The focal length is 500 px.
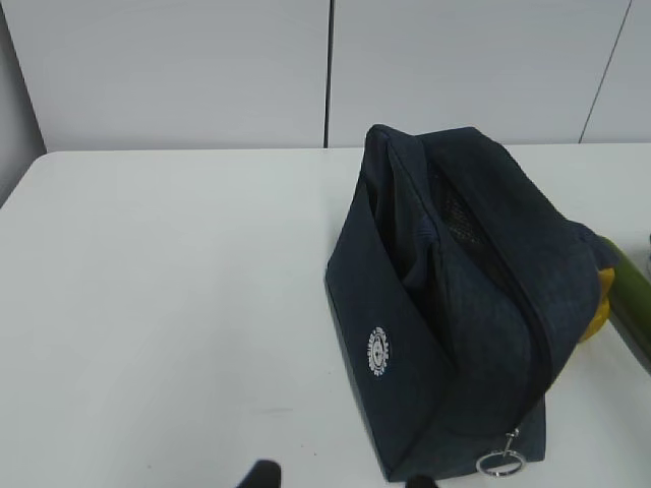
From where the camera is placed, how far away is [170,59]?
51.9cm

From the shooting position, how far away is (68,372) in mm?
364

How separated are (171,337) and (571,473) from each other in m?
0.301

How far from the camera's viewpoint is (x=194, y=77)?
53.6 centimetres

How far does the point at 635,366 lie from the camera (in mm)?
394

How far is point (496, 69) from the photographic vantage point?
567mm

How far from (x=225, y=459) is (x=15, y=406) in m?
0.151

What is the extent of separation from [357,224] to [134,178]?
0.275 m

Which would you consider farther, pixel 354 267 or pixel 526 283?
pixel 354 267

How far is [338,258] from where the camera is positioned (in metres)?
0.404

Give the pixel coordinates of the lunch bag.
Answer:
[468, 306]

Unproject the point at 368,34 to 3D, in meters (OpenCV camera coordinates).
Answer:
(0.042, -0.205, 0.522)

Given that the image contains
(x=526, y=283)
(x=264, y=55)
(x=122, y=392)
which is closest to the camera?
(x=526, y=283)

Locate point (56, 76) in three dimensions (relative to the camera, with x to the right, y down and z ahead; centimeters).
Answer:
(-28.2, -15.9, 52.1)

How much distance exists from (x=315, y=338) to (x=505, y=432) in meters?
0.159

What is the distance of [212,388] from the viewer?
0.359 metres

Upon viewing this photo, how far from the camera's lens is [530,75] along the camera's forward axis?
1.892ft

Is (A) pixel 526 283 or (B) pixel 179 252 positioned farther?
(B) pixel 179 252
